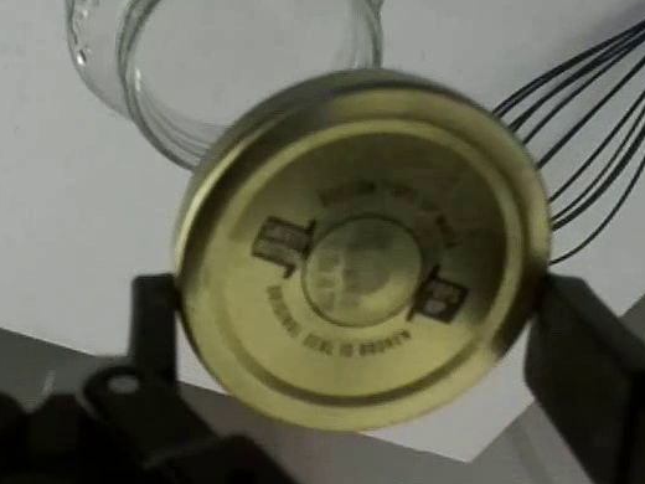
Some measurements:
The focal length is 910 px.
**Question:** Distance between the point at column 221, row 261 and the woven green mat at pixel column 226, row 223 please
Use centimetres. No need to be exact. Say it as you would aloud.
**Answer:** not visible

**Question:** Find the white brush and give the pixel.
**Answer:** not in this picture

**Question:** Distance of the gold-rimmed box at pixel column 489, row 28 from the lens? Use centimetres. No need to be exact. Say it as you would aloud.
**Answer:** can't see any gold-rimmed box

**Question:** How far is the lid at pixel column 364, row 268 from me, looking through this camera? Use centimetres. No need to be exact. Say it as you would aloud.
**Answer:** seventeen centimetres

